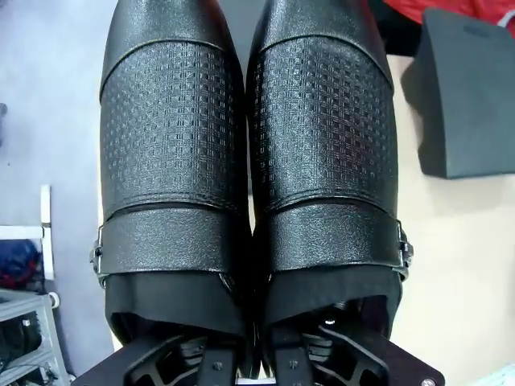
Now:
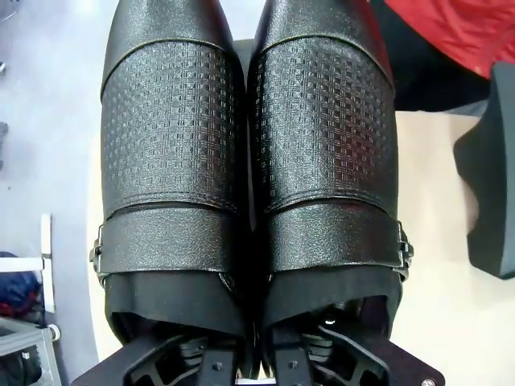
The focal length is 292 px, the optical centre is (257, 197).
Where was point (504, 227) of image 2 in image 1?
[443, 134]
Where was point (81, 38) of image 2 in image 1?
[77, 19]
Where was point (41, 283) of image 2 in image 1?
[41, 252]
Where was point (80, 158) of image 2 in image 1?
[78, 130]
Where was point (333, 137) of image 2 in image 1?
moved
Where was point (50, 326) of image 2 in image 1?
[50, 294]
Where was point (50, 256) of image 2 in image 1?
[49, 225]
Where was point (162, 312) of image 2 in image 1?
moved
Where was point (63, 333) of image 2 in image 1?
[63, 301]
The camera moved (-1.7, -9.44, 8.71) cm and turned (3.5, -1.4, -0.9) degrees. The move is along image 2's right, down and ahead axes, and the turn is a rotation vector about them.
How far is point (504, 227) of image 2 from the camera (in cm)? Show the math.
Same point in image 1: (443, 134)
Lens distortion: too large to triangulate
Depth ≈ 23.9 cm
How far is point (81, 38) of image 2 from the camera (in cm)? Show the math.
Same point in image 1: (77, 19)
Lens distortion: too large to triangulate
Depth ≈ 147.7 cm
